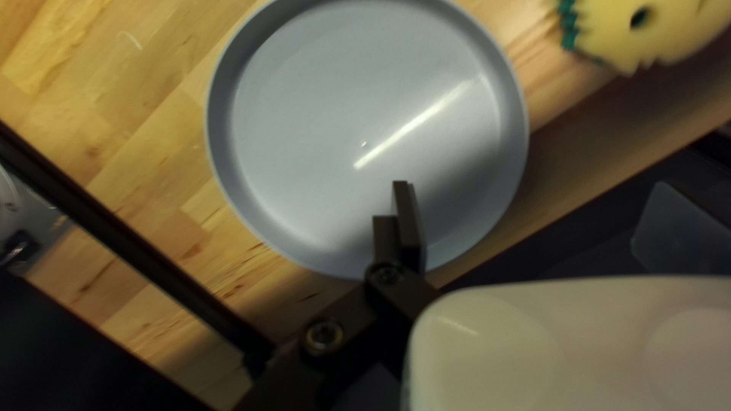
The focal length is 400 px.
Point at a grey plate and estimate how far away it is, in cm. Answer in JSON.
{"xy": [343, 114], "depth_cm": 32.3}
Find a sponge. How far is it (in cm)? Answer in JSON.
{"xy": [647, 30], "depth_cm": 24.8}
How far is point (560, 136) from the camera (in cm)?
31.9
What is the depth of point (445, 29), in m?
0.29
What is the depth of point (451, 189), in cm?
34.4
